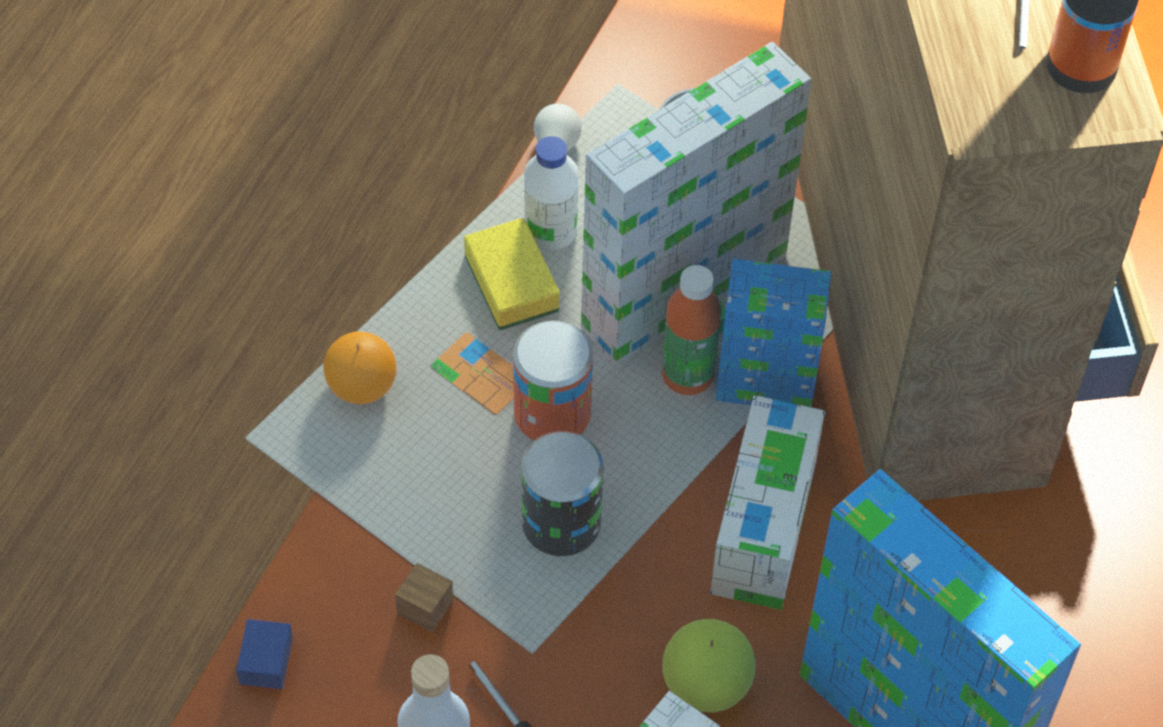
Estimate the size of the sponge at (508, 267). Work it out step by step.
True size: about 10.5 cm
Opposite edges: (490, 227), (533, 319)
Apparent size = sqrt((533 - 490)^2 + (319 - 227)^2) = 102 px
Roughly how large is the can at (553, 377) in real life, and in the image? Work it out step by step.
True size: about 10.5 cm
Opposite edges: (553, 321), (553, 431)
Apparent size = 431 - 321 = 110 px
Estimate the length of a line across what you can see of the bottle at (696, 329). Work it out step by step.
True size: about 5.0 cm
Opposite edges: (665, 327), (718, 332)
Apparent size = sqrt((718 - 665)^2 + (332 - 327)^2) = 53 px
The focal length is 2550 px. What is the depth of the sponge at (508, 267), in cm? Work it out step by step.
Depth = focal length * true size / apparent size = 2550 * 10.5 / 102 = 262.5 cm
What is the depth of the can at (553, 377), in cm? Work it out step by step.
Depth = focal length * true size / apparent size = 2550 * 10.5 / 110 = 243.4 cm
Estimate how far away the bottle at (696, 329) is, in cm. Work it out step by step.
Depth = focal length * true size / apparent size = 2550 * 5.0 / 53 = 240.6 cm
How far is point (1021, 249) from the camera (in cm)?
207.9
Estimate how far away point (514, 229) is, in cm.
253.3
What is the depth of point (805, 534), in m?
2.390
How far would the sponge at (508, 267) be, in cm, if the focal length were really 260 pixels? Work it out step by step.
Depth = focal length * true size / apparent size = 260 * 10.5 / 102 = 26.8 cm
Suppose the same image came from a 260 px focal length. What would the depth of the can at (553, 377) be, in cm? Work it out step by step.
Depth = focal length * true size / apparent size = 260 * 10.5 / 110 = 24.8 cm
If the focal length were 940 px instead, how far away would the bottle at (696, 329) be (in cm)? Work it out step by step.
Depth = focal length * true size / apparent size = 940 * 5.0 / 53 = 88.7 cm
